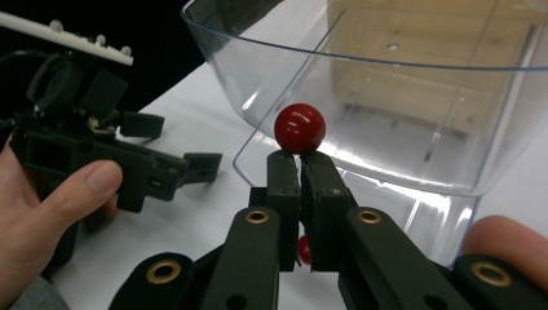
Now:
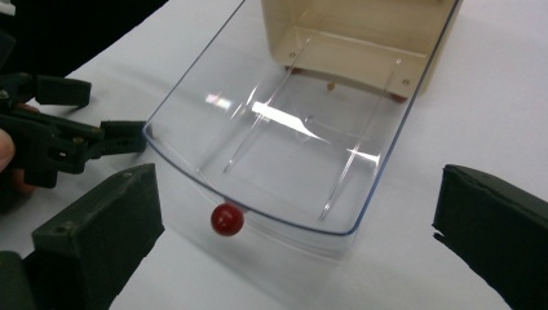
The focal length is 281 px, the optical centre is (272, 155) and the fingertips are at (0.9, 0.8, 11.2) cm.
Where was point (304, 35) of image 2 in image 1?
[363, 76]
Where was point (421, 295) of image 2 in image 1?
out of view
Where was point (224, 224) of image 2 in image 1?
[308, 253]
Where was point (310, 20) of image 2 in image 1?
[368, 61]
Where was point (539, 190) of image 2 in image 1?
out of view
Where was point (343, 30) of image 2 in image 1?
[400, 70]
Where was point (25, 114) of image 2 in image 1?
[129, 146]
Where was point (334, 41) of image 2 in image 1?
[391, 81]
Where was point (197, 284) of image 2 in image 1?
out of view
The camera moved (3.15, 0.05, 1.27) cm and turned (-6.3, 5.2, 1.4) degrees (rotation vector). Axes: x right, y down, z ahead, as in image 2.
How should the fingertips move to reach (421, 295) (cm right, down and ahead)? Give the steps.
In image 1: out of view, so can't triangulate
Estimated depth: about 14.3 cm
Right of the camera = (x - centre x) * depth / focal length = (421 - 272) * 14.3 / 281 = 7.6 cm
Down from the camera = (y - centre y) * depth / focal length = (295 - 155) * 14.3 / 281 = 7.1 cm
From the fingertips = (right, down, depth) - fingertips = (7.6, 7.1, 14.3) - (0.9, 0.8, 11.2) = (6.7, 6.3, 3.1) cm
Between the fingers? no
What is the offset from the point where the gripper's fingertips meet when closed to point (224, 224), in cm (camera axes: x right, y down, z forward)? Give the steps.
In image 1: (308, 253)
Lens distortion: small
Corrected for the turn = (308, 253) rotated by (6.3, -5.2, -1.4) degrees = (283, 218)
Shift in x = 283 - 224 = 59 px
Pixels from centre = 283 - 272 = 11 px
Depth = (focal length * move right - pixels from centre * move ahead) / shift = (281 * 3.15 - 11 * 1.27) / 59 = (885.15 - 13.97) / 59 = 871.18 / 59 = 14.8 cm
Right of the camera = (x - centre x) * depth / focal length = (224 - 272) * 14.8 / 281 = -2.5 cm
Down from the camera = (y - centre y) * depth / focal length = (224 - 155) * 14.8 / 281 = 3.6 cm
From the fingertips = (right, down, depth) - fingertips = (-2.5, 3.6, 14.8) - (0.9, 0.8, 11.2) = (-3.4, 2.8, 3.6) cm
Between the fingers? no
